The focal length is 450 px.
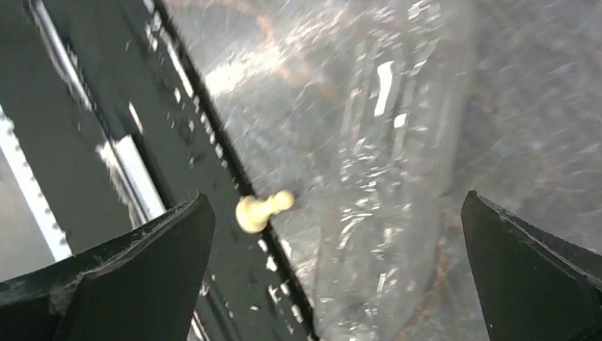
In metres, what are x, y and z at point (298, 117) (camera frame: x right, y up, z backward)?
(-0.001, 0.031, -0.263)

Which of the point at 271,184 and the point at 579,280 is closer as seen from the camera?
the point at 579,280

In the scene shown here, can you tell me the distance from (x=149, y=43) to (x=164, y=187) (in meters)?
0.087

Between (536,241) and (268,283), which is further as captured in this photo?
(268,283)

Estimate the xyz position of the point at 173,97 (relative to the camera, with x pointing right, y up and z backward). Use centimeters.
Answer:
(-7.5, 4.4, -27.6)

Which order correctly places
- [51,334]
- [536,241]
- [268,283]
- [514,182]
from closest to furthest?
[51,334] → [536,241] → [514,182] → [268,283]

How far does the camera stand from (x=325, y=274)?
0.268m

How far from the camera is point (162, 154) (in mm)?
279

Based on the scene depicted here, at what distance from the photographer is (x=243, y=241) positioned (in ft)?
0.902

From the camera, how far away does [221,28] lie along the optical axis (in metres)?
0.267

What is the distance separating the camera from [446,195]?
25.2 cm

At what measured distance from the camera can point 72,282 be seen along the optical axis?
8.3 cm

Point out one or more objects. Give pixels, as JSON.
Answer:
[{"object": "clear unlabelled bottle", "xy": [386, 195]}]

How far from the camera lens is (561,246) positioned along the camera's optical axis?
9.5 cm

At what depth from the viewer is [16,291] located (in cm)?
7.7

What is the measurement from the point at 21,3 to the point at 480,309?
1.083 ft

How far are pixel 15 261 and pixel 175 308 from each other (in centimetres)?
23.3
